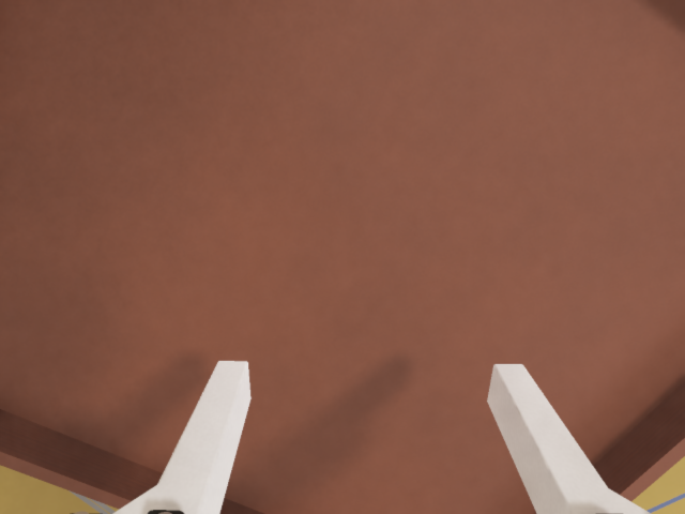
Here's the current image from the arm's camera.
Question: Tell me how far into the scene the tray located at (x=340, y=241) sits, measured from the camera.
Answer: approx. 15.6 centimeters

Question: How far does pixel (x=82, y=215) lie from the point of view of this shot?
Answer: approx. 15.2 centimeters

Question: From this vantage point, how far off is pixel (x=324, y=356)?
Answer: approx. 17.5 centimeters

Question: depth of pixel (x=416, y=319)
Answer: approx. 16.8 centimeters

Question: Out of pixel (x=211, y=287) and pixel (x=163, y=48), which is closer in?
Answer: pixel (x=163, y=48)

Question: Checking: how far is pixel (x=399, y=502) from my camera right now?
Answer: approx. 20.6 centimeters

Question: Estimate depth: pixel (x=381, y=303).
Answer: approx. 16.6 centimeters

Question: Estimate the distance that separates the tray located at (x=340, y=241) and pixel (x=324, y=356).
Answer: approx. 4.8 centimeters

